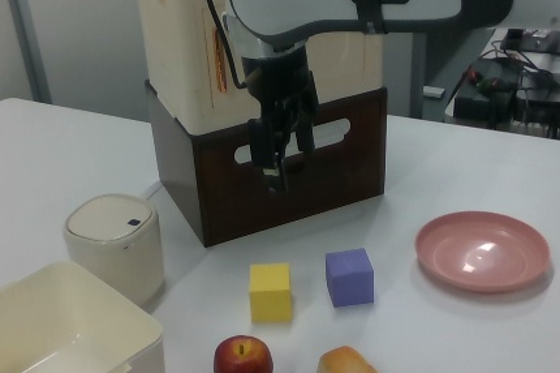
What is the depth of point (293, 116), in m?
0.931
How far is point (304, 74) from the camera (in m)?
0.904
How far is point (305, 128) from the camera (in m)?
1.007
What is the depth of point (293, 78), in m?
0.894
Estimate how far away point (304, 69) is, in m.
0.902
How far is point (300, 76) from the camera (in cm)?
89.8
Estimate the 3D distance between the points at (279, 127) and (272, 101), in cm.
3.7
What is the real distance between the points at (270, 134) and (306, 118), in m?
0.106
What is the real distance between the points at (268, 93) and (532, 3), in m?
0.331
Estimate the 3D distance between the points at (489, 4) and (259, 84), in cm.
31.7
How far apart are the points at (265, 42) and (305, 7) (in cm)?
15.8
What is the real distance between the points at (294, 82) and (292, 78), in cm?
0.6
